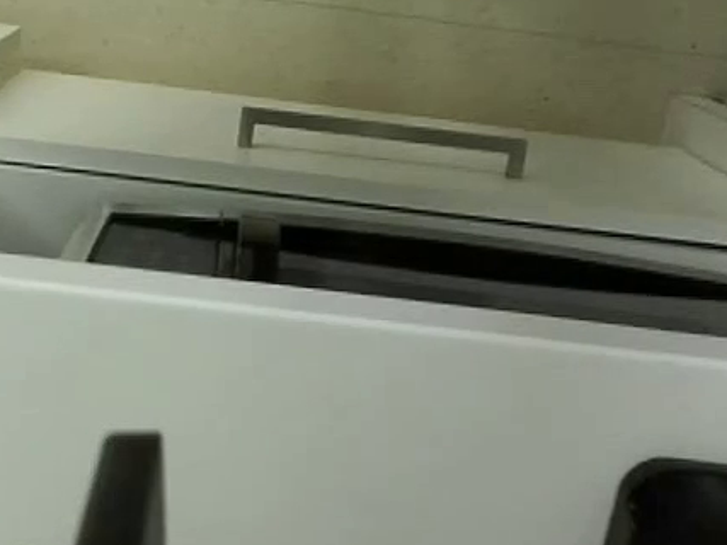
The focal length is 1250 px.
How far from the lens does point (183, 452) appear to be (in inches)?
22.09

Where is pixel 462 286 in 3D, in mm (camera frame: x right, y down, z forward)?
(70, 11, 911)

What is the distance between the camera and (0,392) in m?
0.546

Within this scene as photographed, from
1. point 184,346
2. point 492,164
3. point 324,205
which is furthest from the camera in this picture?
point 492,164

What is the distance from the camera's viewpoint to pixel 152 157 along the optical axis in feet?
3.234

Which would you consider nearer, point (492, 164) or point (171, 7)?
point (492, 164)

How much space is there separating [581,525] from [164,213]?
45.0cm

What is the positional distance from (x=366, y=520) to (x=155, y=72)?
936 millimetres

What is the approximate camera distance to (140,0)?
4.568ft

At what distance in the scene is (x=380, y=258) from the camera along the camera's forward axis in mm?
939

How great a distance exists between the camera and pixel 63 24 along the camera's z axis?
1392 mm

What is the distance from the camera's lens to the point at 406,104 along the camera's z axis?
1452 mm

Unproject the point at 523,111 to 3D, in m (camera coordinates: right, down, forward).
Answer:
(0.181, -0.183, 1.465)

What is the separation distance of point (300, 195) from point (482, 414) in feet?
1.387

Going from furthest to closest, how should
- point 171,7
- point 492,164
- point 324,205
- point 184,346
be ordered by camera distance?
point 171,7 → point 492,164 → point 324,205 → point 184,346

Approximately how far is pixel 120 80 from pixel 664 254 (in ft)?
2.270

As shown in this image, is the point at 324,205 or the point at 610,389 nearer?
the point at 610,389

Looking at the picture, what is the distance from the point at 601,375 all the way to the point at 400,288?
1.060 feet

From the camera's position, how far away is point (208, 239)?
84.3cm

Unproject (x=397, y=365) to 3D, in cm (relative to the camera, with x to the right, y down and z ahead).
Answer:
(1.5, 4.1, 55.6)

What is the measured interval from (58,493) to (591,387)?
0.810ft

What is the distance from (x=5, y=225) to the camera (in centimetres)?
97.1
